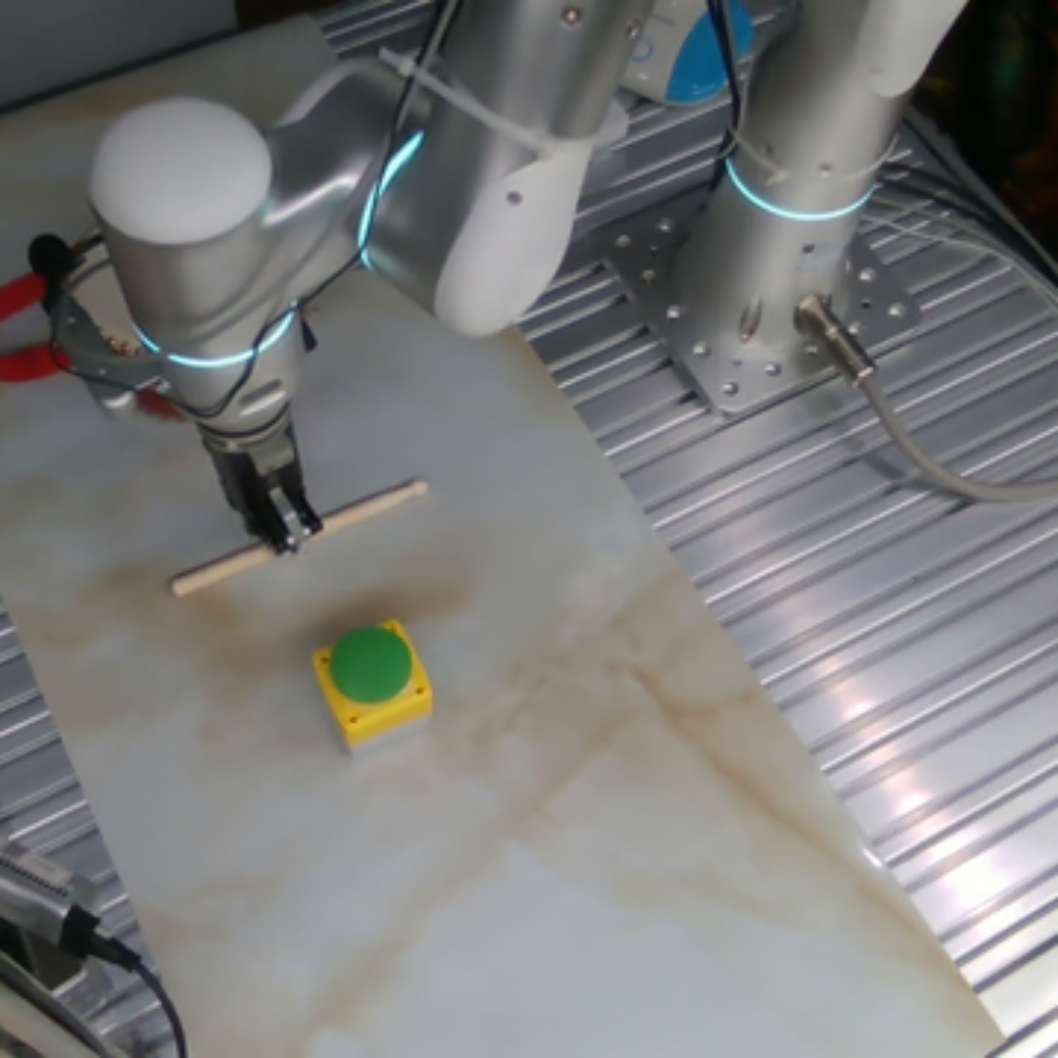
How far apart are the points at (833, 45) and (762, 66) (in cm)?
8.2
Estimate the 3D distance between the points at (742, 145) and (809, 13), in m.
0.142
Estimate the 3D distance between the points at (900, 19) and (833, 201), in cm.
19.7
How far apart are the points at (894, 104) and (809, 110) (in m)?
0.064
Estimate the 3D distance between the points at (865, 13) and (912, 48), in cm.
6.1
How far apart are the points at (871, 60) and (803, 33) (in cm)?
5.4
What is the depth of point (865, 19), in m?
0.895
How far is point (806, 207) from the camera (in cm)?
107.1
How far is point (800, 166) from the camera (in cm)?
103.5
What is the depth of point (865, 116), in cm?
98.7
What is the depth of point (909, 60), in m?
0.946
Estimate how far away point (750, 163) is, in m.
1.063
